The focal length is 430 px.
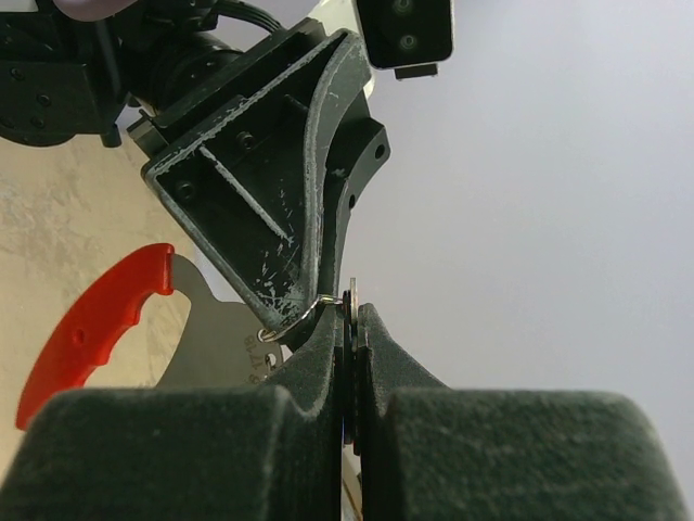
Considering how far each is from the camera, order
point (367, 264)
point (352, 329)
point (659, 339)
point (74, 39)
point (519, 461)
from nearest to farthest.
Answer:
point (519, 461) < point (352, 329) < point (74, 39) < point (659, 339) < point (367, 264)

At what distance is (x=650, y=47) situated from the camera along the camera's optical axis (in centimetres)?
66.7

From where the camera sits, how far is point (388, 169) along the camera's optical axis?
2.562ft

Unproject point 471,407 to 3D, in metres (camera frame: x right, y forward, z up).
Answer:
(0.009, 0.033, -0.011)

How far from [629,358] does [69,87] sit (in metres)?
0.713

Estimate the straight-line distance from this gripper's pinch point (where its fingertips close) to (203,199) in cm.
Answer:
7.0

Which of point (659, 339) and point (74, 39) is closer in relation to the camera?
point (74, 39)

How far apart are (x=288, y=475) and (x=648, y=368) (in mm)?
722

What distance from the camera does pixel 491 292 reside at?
2.272 feet

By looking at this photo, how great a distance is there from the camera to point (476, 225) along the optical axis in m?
0.716

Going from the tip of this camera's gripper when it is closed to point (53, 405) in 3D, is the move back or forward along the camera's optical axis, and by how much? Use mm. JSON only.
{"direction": "back", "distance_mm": 116}

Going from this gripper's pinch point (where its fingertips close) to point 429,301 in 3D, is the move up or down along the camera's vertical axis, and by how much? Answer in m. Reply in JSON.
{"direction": "down", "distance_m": 0.043}

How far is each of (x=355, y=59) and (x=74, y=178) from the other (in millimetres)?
631

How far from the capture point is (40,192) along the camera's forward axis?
567mm

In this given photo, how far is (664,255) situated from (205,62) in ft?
2.214

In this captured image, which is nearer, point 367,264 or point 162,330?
point 162,330

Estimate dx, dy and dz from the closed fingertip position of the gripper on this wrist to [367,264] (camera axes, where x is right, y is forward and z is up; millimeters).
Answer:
(24, 618, 19)

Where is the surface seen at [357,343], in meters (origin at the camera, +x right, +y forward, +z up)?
(0.001, 0.105, -0.019)

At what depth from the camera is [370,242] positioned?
772mm

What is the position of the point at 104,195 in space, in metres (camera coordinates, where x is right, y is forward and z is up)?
(-0.402, 0.679, 0.113)

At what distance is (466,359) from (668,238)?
34.6cm

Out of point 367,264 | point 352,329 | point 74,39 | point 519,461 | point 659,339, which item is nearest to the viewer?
point 519,461

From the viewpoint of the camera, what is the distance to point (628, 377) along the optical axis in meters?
0.611

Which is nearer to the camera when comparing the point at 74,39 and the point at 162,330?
the point at 74,39

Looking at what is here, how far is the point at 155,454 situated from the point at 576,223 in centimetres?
73.4

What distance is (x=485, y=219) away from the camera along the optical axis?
2.337ft

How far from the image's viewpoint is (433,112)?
771 mm
